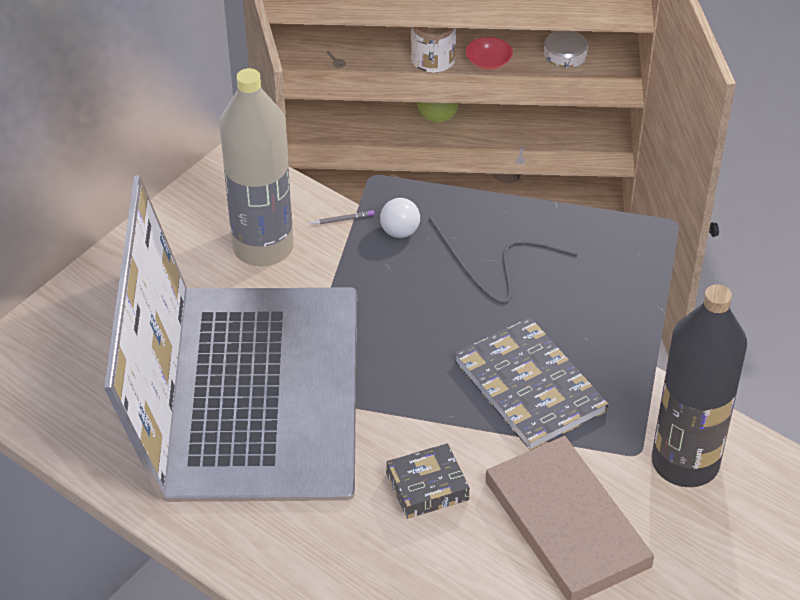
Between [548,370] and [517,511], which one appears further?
[548,370]

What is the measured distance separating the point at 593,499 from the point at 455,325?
1.159 ft

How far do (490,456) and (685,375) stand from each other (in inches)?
11.97

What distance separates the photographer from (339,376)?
2264 mm

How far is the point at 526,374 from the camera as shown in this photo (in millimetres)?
2258

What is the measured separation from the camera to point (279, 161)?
2.29 m

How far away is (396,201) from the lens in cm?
242.6

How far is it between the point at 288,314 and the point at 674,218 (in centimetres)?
107.6

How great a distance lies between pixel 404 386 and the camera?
2.27 meters

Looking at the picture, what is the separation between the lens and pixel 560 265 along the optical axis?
241.8 cm

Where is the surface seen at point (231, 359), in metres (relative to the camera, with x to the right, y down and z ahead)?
(-0.225, 0.079, 2.283)

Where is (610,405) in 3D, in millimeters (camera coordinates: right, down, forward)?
(276, 138, 2245)

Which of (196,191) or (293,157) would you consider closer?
(196,191)

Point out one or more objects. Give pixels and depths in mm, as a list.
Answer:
- box (427, 480): 2128 mm
- bottle (256, 174): 2288 mm

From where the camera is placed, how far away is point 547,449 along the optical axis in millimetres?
2162

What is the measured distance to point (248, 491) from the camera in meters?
2.14

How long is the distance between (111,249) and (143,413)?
42.4 centimetres

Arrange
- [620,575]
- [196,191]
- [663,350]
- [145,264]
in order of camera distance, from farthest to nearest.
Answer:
1. [663,350]
2. [196,191]
3. [145,264]
4. [620,575]
